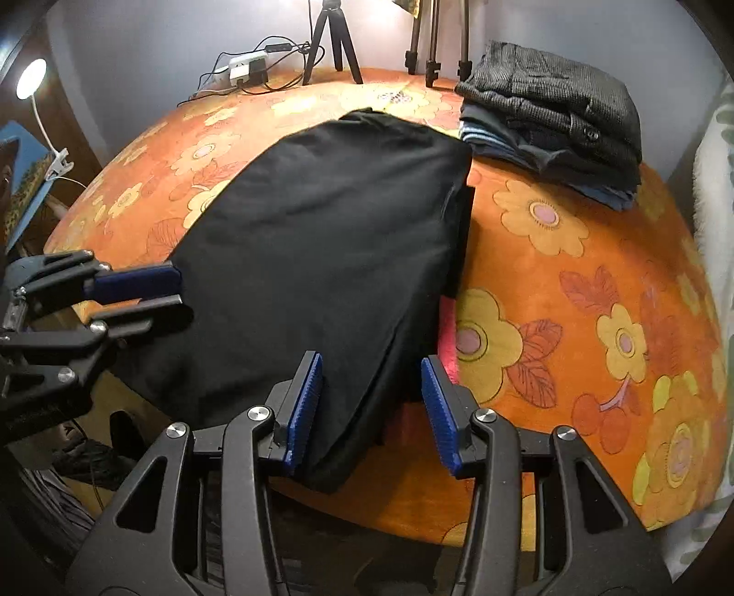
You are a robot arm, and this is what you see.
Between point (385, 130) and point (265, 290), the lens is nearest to point (265, 290).
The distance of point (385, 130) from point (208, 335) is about 19.5 centimeters.
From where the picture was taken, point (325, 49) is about 44.9 centimeters away.
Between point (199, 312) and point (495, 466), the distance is 15.8 centimeters.
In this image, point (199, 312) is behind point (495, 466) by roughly 8.8 centimeters.
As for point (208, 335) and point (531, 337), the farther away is point (531, 337).
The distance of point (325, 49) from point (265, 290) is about 60.9 centimeters.
